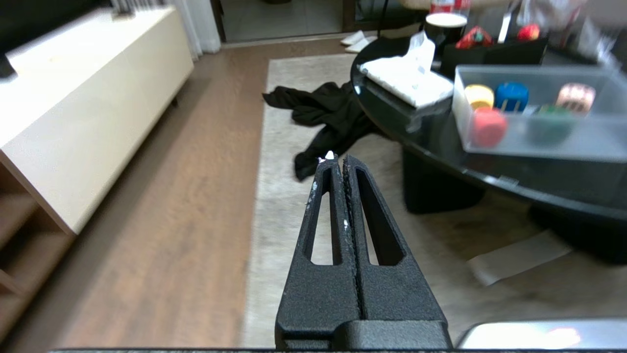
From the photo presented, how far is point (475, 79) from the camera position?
1.943ft

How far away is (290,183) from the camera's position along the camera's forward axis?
43.96 inches

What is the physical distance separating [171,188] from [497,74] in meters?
1.033

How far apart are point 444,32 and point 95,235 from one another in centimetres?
112.8

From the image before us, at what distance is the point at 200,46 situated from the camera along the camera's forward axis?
2.130m

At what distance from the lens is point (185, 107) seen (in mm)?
1580

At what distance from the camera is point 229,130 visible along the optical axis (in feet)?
4.595

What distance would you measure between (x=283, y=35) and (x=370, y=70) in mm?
1790

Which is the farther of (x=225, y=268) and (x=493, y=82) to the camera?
(x=225, y=268)

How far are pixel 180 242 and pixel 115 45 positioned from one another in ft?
2.321

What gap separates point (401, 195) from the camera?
1026 millimetres

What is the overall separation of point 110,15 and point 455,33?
1.422m

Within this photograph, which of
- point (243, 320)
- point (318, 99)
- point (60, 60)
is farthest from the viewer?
point (318, 99)

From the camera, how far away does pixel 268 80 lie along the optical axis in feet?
5.799

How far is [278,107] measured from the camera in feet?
5.008

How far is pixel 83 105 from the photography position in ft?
2.978

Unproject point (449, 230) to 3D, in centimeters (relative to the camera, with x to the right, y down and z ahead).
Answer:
(39.3, 14.3, 91.3)

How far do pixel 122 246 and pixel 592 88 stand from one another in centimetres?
118.9

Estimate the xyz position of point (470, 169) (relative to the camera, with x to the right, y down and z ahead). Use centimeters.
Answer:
(24.6, -1.6, 49.4)

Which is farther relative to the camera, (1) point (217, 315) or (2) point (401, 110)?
(1) point (217, 315)

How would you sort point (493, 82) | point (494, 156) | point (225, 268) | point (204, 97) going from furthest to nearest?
1. point (204, 97)
2. point (225, 268)
3. point (493, 82)
4. point (494, 156)

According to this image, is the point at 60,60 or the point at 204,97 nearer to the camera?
the point at 60,60

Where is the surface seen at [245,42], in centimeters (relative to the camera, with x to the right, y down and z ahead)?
(-47.0, -96.8, 224.6)
